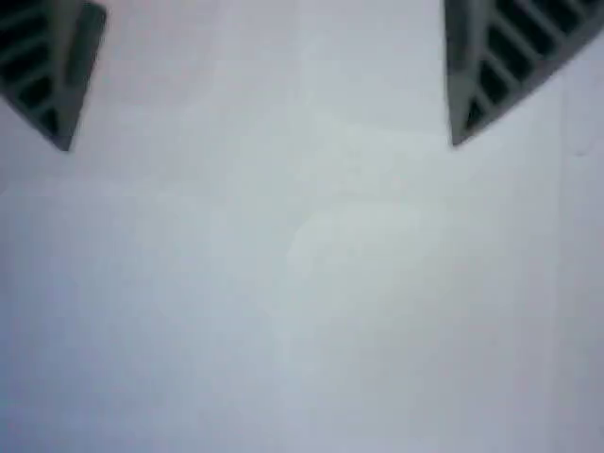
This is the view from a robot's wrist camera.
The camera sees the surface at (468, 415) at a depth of 8 inches.
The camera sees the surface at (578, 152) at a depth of 8 inches.
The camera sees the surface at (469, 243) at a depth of 8 inches.
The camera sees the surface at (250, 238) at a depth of 8 inches.
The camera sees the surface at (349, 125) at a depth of 8 inches.
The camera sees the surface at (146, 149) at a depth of 8 inches.
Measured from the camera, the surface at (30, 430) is 8 inches away.
